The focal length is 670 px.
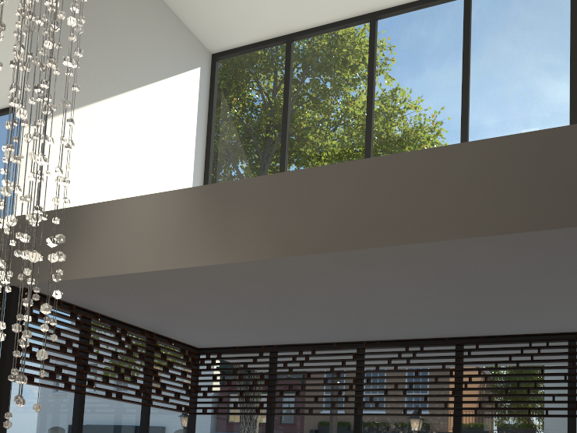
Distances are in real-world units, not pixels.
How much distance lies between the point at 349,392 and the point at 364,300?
153 centimetres

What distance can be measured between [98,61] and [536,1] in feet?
12.1

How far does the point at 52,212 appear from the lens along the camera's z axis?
15.5 feet

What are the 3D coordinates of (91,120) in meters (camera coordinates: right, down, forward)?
(-1.58, -0.73, 5.82)

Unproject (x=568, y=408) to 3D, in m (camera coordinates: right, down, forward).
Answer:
(2.13, 1.41, 4.90)

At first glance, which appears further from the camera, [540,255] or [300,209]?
[300,209]

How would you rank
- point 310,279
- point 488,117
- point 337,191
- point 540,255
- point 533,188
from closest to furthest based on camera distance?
point 533,188 < point 540,255 < point 337,191 < point 310,279 < point 488,117

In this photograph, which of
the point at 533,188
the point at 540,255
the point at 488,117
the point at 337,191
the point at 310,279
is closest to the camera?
the point at 533,188

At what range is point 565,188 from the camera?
129 inches

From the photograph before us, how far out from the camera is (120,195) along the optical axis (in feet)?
19.7

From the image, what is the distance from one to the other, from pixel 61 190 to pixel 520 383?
3.86 meters

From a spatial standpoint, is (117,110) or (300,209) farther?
(117,110)

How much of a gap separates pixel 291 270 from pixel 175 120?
3340 mm

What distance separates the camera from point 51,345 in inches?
195

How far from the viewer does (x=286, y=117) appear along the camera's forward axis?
7.06 meters

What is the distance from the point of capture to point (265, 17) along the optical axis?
719 centimetres

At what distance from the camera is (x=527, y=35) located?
6.28 m

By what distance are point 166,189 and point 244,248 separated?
112 inches

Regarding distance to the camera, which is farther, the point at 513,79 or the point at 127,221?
the point at 513,79

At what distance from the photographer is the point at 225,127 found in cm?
739

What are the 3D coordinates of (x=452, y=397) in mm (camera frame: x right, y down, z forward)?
(1362, 1452, 5370)

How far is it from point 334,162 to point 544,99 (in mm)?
1864

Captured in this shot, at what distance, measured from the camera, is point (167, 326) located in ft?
18.6
